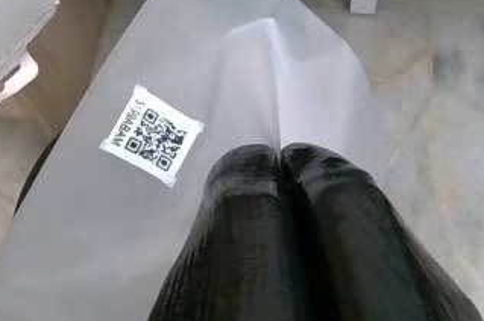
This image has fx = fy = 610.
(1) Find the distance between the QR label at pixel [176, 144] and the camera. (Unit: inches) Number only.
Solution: 5.0
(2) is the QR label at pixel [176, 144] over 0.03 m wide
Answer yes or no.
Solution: No
